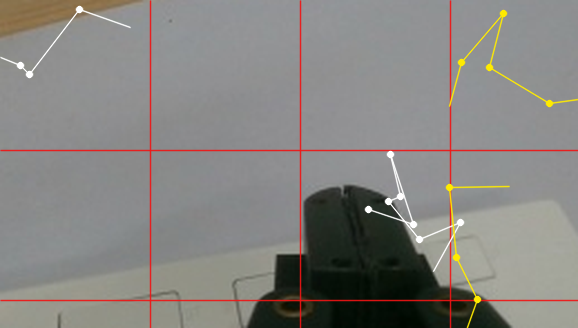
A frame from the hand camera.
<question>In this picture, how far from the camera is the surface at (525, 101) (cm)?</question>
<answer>about 21.8cm</answer>
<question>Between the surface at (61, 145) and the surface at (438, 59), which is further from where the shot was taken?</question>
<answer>the surface at (438, 59)</answer>
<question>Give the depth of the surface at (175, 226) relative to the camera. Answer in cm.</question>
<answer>about 16.5cm</answer>
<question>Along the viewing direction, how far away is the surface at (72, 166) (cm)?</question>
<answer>about 17.6cm</answer>
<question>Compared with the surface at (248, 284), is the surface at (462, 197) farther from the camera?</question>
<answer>yep</answer>
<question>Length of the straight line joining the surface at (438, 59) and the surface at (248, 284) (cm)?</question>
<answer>about 15.3cm</answer>
